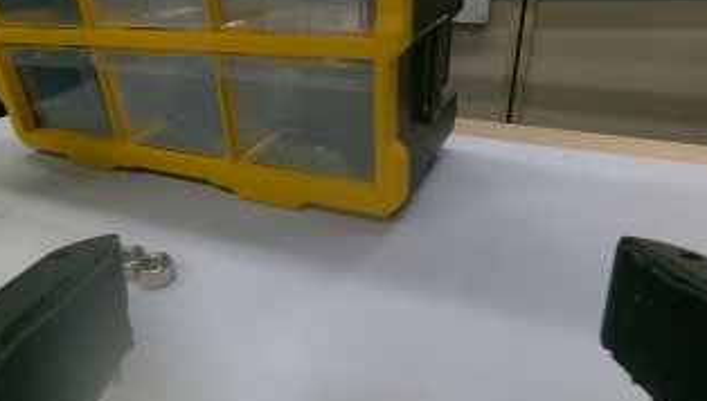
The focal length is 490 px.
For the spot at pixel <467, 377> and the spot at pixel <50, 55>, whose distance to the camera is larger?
the spot at pixel <50, 55>
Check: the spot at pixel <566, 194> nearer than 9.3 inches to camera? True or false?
false
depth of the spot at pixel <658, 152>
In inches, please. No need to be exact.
about 19 inches
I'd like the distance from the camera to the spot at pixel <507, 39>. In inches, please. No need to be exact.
about 47 inches
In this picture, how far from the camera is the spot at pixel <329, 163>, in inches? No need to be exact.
about 13 inches
